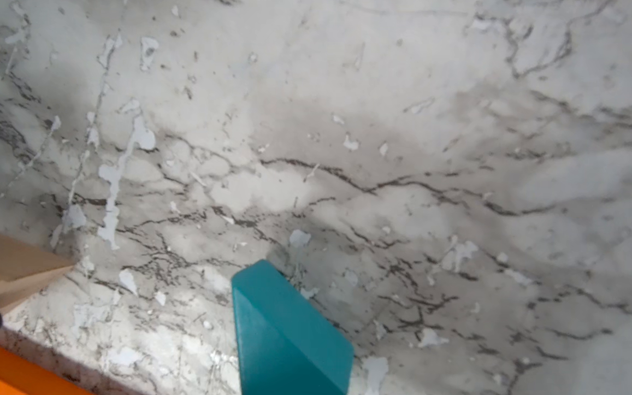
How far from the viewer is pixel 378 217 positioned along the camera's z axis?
11.2 cm

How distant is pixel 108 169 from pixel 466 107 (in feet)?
0.382

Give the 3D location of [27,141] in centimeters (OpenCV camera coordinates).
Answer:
(-10.5, -1.9, 13.1)

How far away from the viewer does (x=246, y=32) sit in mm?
118

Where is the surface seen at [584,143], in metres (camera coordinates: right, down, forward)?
(0.071, -0.013, 0.104)

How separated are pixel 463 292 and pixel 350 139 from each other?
54 millimetres

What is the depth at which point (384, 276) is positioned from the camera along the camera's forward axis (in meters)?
0.112

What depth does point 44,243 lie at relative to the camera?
5.17 inches

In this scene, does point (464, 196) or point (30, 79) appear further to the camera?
point (30, 79)

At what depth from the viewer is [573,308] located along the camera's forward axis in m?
0.105

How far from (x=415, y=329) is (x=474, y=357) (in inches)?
0.73

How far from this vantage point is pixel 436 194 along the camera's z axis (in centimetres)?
11.0

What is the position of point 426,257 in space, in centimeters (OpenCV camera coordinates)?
(3.3, 1.7, 11.0)

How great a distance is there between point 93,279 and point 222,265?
5.2 centimetres

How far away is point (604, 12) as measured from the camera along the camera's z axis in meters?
0.103

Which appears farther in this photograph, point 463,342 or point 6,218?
point 6,218

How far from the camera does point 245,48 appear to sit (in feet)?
0.387

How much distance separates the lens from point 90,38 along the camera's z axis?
0.126m

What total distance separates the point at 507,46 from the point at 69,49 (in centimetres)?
13.7

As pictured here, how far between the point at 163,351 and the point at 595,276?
0.450ft

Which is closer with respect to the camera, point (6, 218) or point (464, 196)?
point (464, 196)
